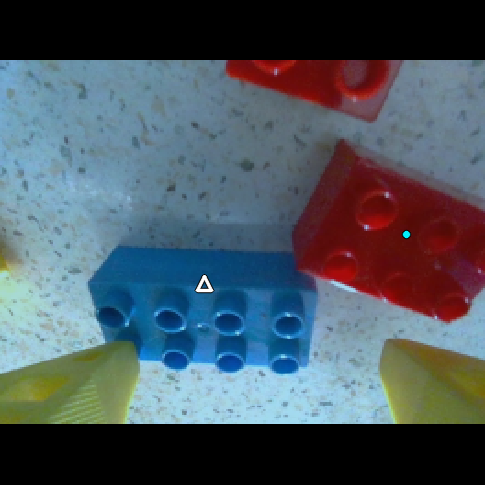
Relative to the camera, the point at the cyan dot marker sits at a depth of 73 millimetres.
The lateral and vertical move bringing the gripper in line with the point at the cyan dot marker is 34 millimetres to the right and 40 millimetres up.
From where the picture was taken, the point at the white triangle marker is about 87 millimetres away.
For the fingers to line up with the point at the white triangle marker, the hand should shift 15 millimetres to the left.
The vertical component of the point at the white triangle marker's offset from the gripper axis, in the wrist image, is 22 millimetres up.
